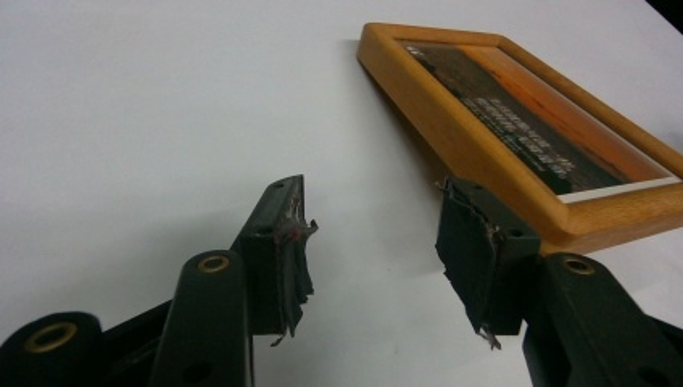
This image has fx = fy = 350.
Camera distance of the surface at column 99, row 183, in mm?
138 mm
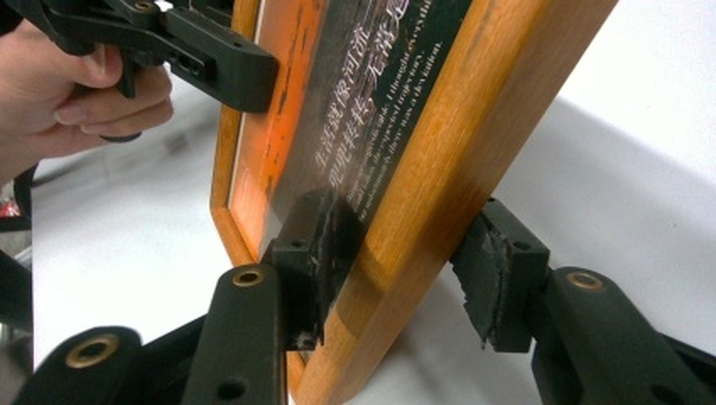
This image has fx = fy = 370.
Camera distance of the surface at column 127, row 102, in mm?
199 mm
